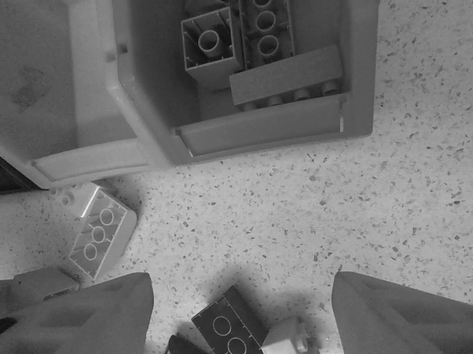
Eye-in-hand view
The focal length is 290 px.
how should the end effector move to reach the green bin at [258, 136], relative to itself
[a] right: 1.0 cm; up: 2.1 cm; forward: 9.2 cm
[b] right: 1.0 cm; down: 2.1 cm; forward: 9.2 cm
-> a
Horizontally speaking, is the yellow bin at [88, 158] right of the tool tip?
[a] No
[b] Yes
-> a
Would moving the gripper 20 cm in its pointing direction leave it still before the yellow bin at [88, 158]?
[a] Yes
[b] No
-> b
